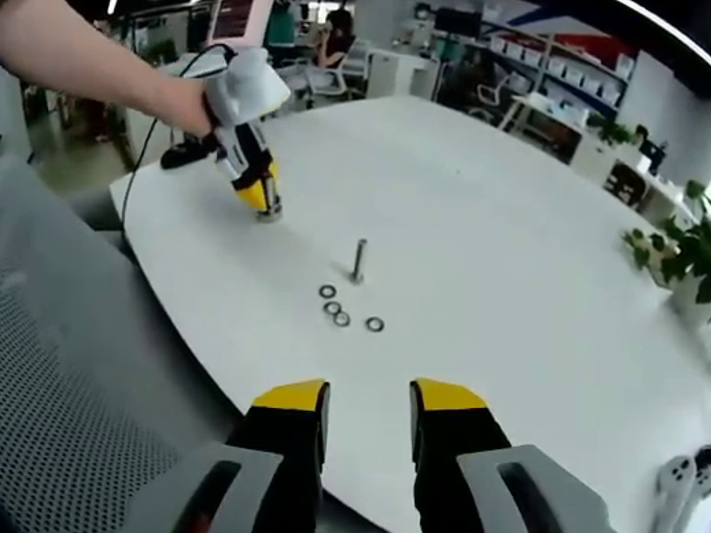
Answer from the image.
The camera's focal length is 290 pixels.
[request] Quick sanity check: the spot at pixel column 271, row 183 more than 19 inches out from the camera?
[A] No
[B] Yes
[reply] [A]
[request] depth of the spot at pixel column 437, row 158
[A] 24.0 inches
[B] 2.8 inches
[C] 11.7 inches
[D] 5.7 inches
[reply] [A]
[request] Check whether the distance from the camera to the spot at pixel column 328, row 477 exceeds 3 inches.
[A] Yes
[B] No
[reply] [A]
